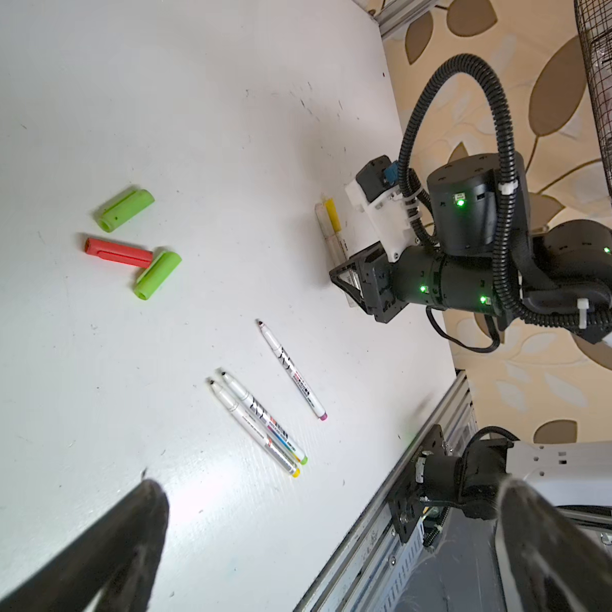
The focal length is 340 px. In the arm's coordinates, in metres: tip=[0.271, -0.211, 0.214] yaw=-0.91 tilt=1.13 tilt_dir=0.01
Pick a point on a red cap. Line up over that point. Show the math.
Red cap: pixel (113, 251)
Spot straight below the gripper: (84, 463)
Offset right in the image ≈ -0.012 m (measured in the arm's xy plane; from this camera angle, the point appears right of the landing spot)
Offset up in the image ≈ 0.125 m
Image right, in the arm's axes = (cos(yaw), sin(yaw)) = (cos(-0.91), sin(-0.91)) = (0.614, -0.790)
Image up, in the arm's axes = (-sin(yaw), cos(yaw)) = (0.790, 0.614)
Move = offset right × image right + offset up × image up = -0.012 × (0.614, -0.790) + 0.125 × (0.790, 0.614) = (0.091, 0.086) m
New position = tip + move = (0.271, -0.211) + (0.091, 0.086) = (0.362, -0.125) m
Distance to move = √(0.091² + 0.086²) = 0.125 m
Lined up to begin with (within 0.02 m)? 0.125 ≥ 0.02, so no
